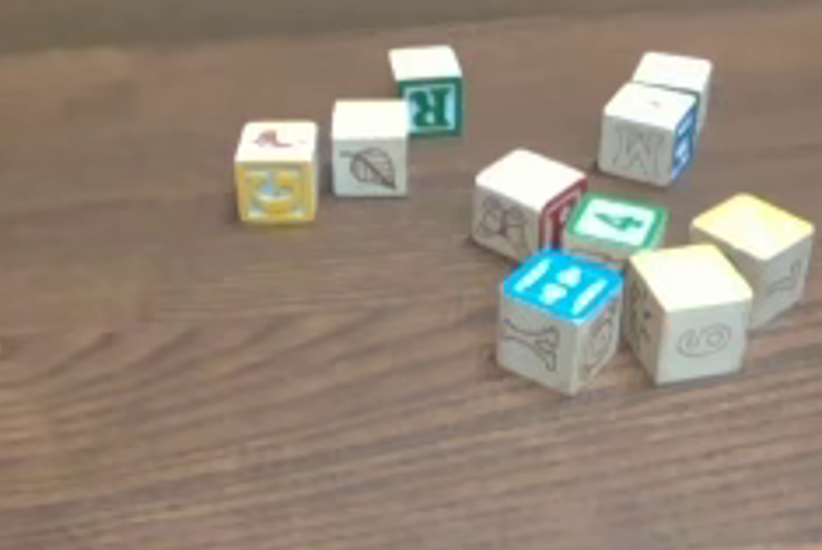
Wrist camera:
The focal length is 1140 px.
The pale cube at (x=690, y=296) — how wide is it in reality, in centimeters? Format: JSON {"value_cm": 3.6}
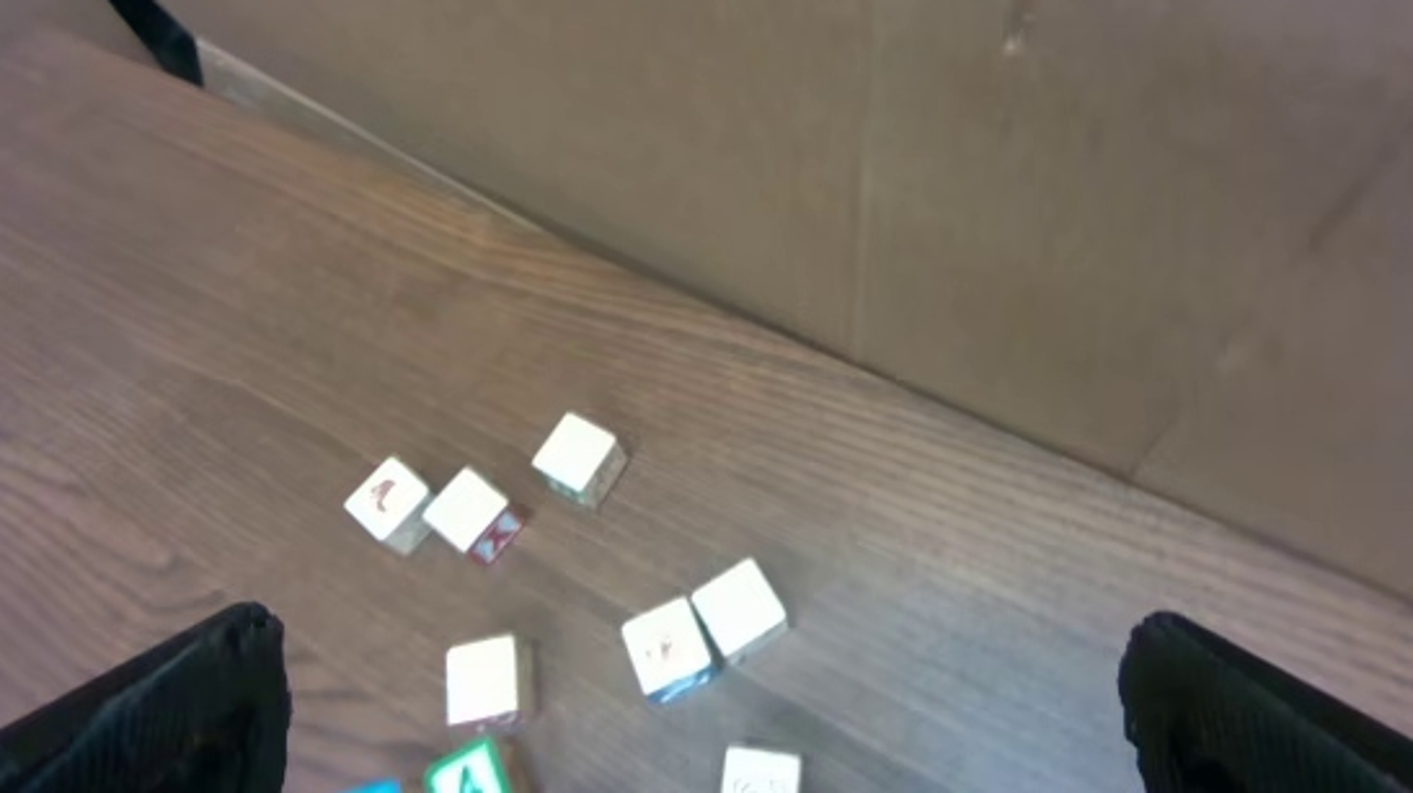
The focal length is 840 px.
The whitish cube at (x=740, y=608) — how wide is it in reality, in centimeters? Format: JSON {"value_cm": 3.2}
